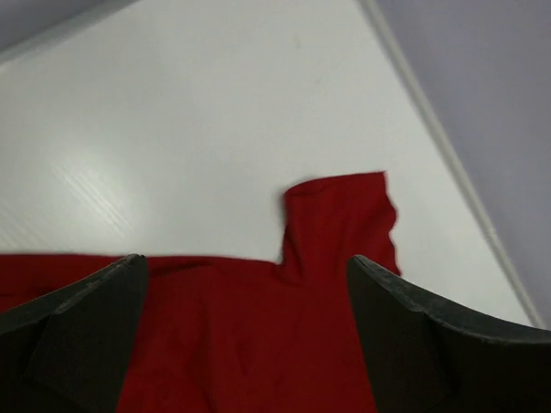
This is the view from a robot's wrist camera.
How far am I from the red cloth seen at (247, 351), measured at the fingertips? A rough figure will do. Around 11 inches, I'd say.
